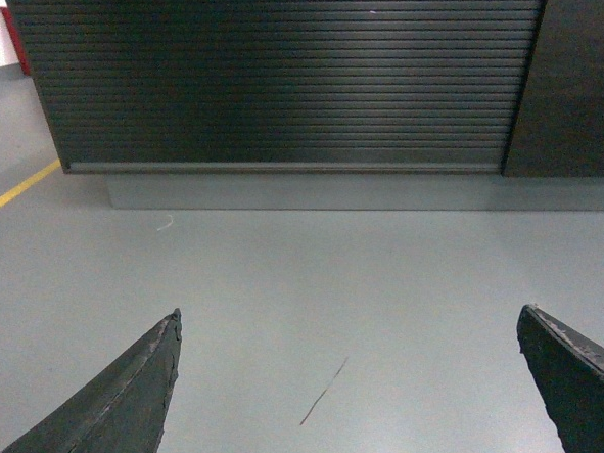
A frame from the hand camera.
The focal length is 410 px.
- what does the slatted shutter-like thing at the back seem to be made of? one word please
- metal
- Say the depth of the spot at pixel (78, 135). In inches, please. Return JSON.
- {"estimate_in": 48.2}
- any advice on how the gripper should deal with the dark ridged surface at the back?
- keep the fingers clear of it and don't push against the ridges.
- What distance separates the spot at (581, 75) from the camera in inches? Return JSON.
- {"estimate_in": 41.2}
- Find the distance between the spot at pixel (457, 111) and the camera. In inches, please. Return JSON.
- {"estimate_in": 44.2}
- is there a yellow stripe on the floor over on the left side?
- yes, there is
- distance from the spot at pixel (78, 135) to the spot at pixel (352, 76) in inches? Return JSON.
- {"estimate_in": 32.2}
